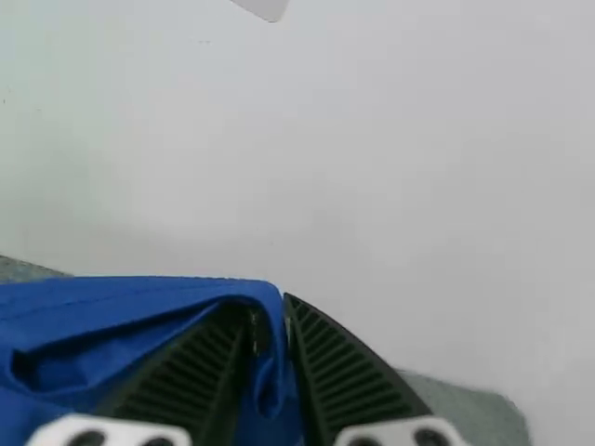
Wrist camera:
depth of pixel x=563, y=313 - 536 millimetres.
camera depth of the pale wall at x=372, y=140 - 398 millimetres.
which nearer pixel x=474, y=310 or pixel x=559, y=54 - Pixel x=559, y=54.
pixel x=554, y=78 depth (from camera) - 368 millimetres.
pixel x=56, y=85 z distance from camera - 360 millimetres.
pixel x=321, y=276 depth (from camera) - 493 millimetres.
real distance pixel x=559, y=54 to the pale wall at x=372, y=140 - 171 millimetres.
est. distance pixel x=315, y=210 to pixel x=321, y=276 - 93 millimetres.
